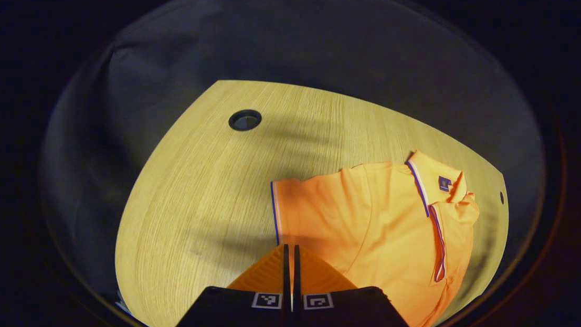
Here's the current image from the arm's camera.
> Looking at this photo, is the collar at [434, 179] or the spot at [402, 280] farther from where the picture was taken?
The collar at [434, 179]
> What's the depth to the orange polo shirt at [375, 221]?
Approx. 172 millimetres
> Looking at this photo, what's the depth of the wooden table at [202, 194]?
Approx. 183 millimetres
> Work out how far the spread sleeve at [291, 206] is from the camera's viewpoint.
Approx. 183 millimetres
